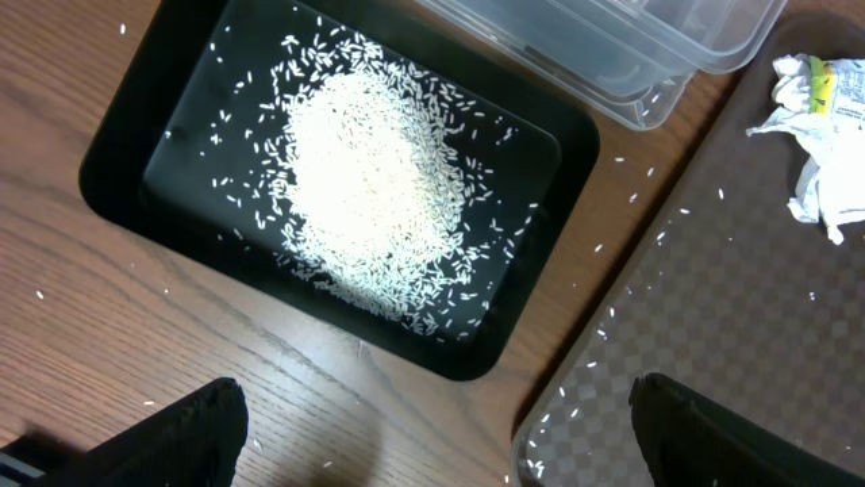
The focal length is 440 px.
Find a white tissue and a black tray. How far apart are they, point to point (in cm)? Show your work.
White tissue: pixel (827, 129), depth: about 28.6 cm
Black tray: pixel (145, 175), depth: about 28.8 cm
Gap in the image plane: about 45.1 cm
Depth gap = 28.8 - 28.6 = 0.2 cm
Total distance = sqrt(gap in the image plane^2 + depth gap^2) = sqrt(45.1^2 + 0.2^2) = 45.1 cm
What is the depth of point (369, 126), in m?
0.297
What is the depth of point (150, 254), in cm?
29.3
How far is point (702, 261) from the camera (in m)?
0.319
